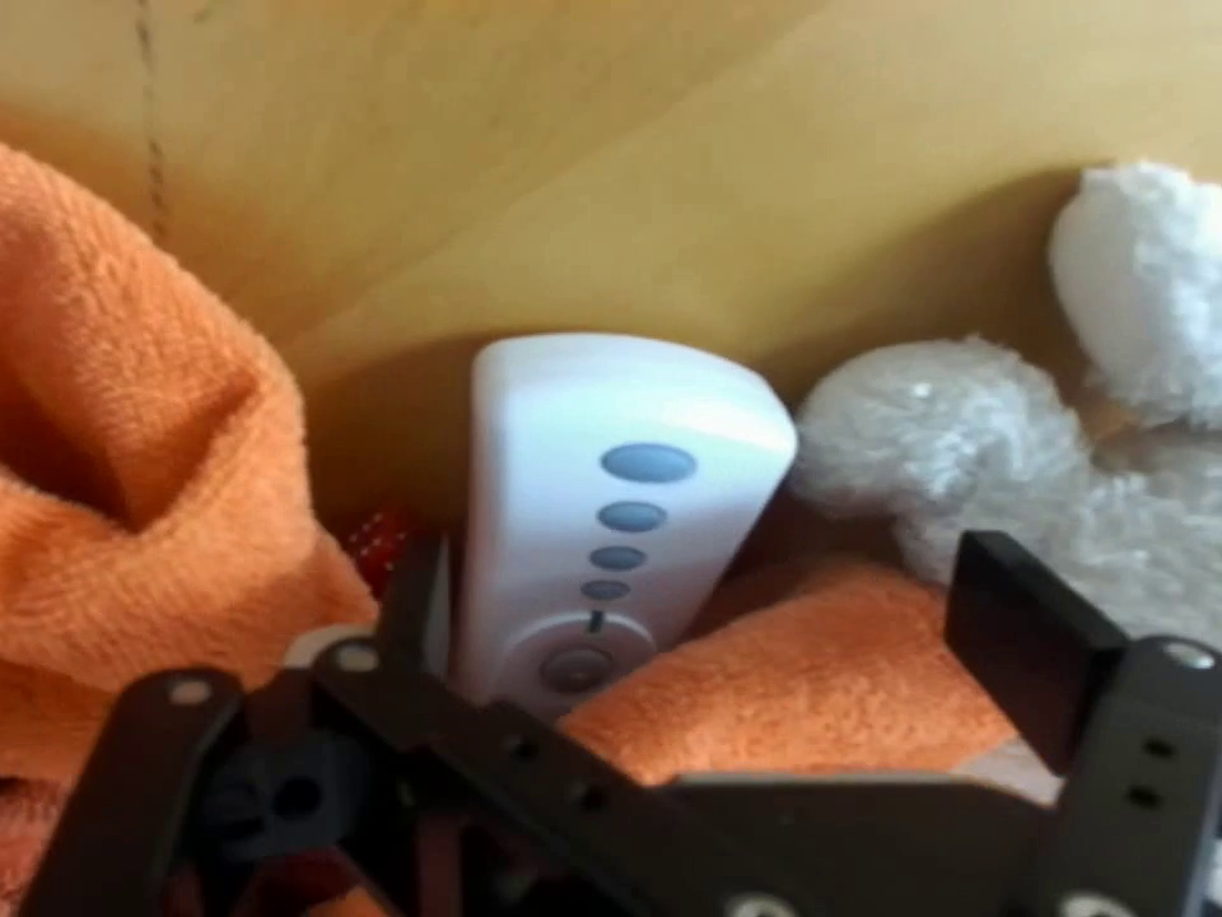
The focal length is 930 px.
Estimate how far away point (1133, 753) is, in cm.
9.0
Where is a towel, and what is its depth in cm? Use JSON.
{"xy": [8, 526], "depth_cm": 13.6}
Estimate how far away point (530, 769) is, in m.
0.088
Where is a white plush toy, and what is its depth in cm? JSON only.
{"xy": [1167, 513], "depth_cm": 15.1}
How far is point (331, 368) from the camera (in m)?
0.179
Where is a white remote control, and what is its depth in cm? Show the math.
Pixel: (637, 437)
Endpoints: (470, 518), (743, 537)
Apparent span = sqrt((743 - 470)^2 + (537 - 518)^2) = 274 px
Physical span ≈ 5.2 cm
Distance = focal length * physical span / apparent span = 930 * 5.2 / 274 = 17.6 cm
